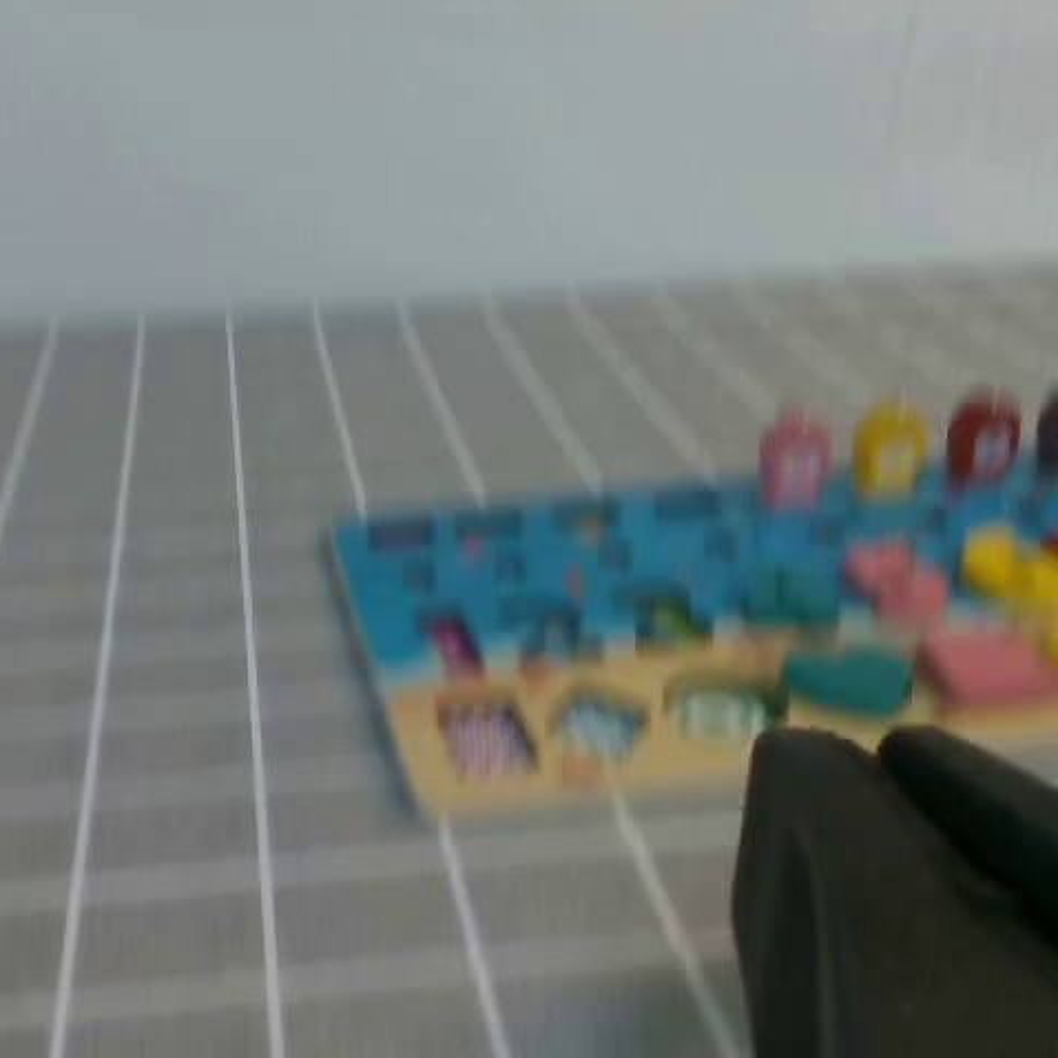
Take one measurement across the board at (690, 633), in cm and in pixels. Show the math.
True span ≈ 20.5 cm
Edges: (370, 668), (999, 601)
Span in the image = √((999 - 370)² + (668 - 601)²) = 633 px
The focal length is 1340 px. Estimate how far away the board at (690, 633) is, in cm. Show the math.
Depth = focal length · true span / span in the image = 1340 · 20.5 / 633 = 43.4 cm
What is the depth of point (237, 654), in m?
0.438
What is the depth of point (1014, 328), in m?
0.678
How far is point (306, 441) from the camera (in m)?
0.586
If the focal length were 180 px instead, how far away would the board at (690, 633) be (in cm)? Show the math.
Depth = focal length · true span / span in the image = 180 · 20.5 / 633 = 5.8 cm
